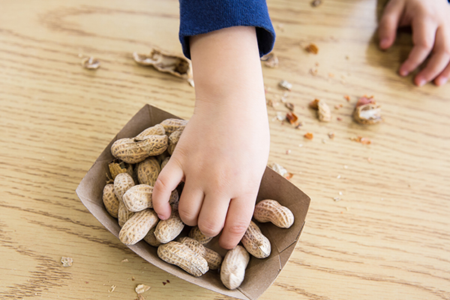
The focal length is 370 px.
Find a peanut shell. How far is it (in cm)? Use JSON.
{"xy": [139, 148], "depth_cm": 22.4}
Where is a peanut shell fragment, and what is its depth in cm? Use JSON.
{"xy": [166, 63], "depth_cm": 30.3}
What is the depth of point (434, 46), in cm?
32.8
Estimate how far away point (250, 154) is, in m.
0.212
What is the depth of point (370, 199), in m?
0.266
